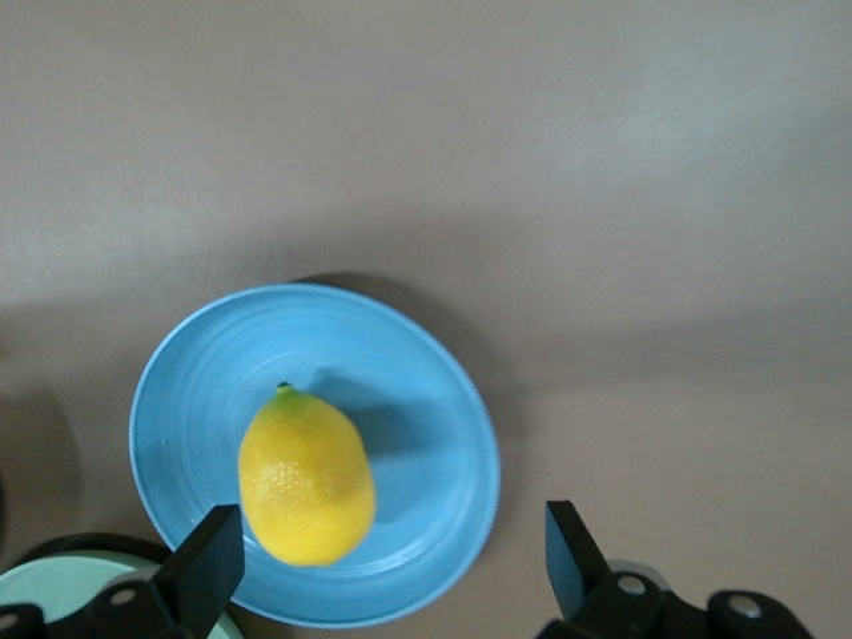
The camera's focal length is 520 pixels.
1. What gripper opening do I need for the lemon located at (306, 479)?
6.2 cm
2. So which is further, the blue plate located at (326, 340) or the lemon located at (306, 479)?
the blue plate
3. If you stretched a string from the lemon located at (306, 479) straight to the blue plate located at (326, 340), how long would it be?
7.2 cm
